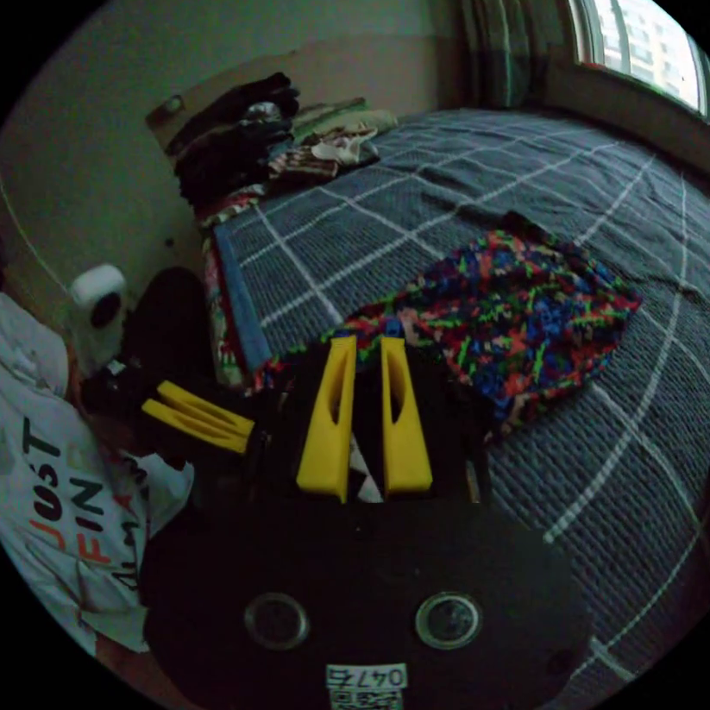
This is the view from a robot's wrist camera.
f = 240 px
Depth to the point at [228, 165], please.
=> 50.5 centimetres
the depth at the point at [524, 515]?
=> 13.4 centimetres
ok so the point at [499, 388] and the point at [465, 147], which one is further away from the camera in this shot
=> the point at [465, 147]
At what distance from the camera does the point at [587, 317] appear?
=> 17.3 centimetres
How far does the point at [466, 217] lie from the point of view of this shot?
=> 31.4 centimetres
What's the spatial distance between the point at [364, 313] and the point at [587, 317]?
=> 23.9 centimetres
Find the depth of the point at [364, 313].
=> 25.2 centimetres
